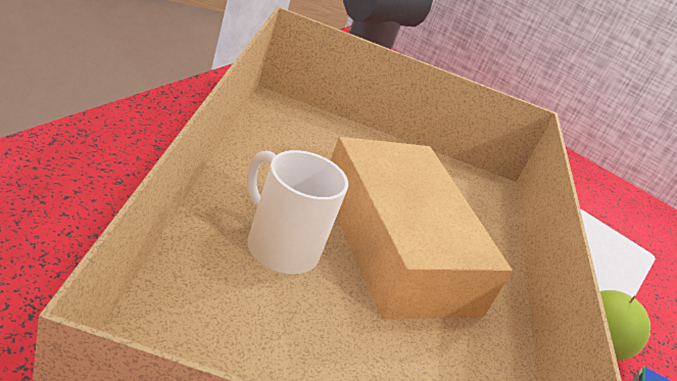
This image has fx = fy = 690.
What distance is pixel (x=518, y=275) from the camera at? [inches] No need to be exact. Number only. -> 32
Need the camera-distance difference: pixel (x=530, y=160) minus the box at (x=415, y=233). [inches] No need to be exact. Number only. -> 11
I'd like to know which is nearer the camera: the mug at (x=292, y=213) or pixel (x=308, y=143). -> mug at (x=292, y=213)
